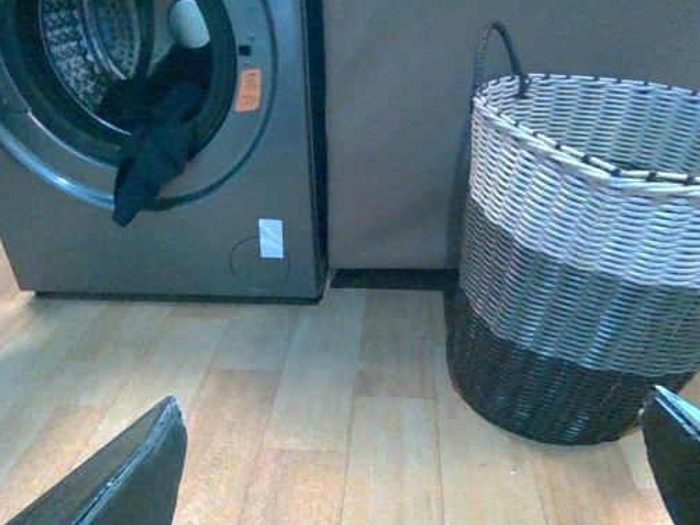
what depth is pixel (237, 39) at It's roughly 0.855 m from the lens.
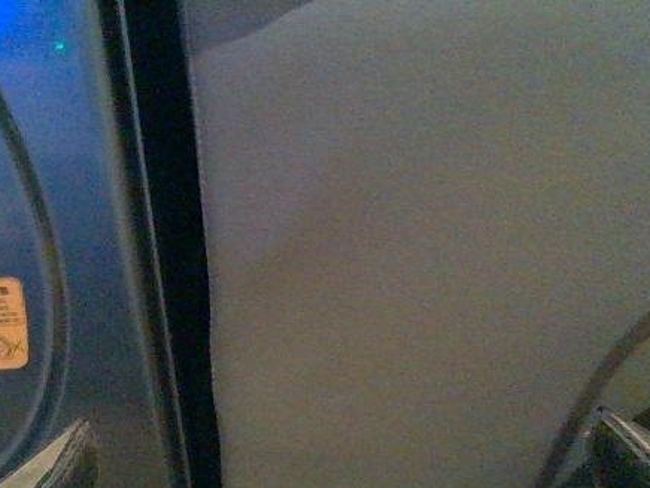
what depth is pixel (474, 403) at It's roughly 0.331 m from the lens.
